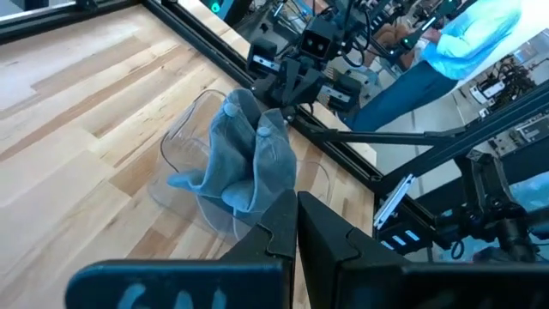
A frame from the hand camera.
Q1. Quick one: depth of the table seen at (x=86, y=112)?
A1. 0.408 m

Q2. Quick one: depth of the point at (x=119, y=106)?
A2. 0.444 m

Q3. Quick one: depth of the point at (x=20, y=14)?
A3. 0.417 m

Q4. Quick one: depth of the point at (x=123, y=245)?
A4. 0.344 m

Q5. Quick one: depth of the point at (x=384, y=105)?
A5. 2.131 m

